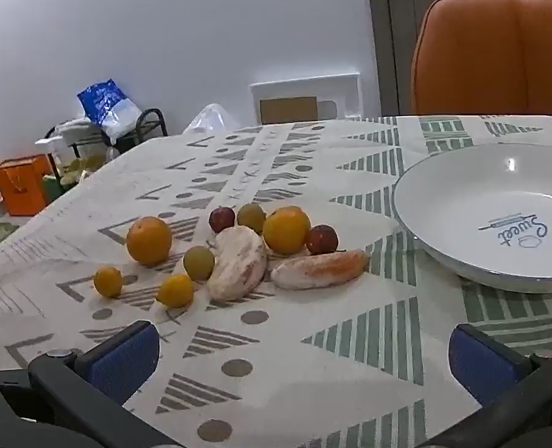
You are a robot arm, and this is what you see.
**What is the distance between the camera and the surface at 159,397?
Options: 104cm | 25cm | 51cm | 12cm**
25cm

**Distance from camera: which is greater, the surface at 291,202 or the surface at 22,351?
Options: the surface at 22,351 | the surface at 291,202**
the surface at 291,202

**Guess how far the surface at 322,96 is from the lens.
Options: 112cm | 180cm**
180cm

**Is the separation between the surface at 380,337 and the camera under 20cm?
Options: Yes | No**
No

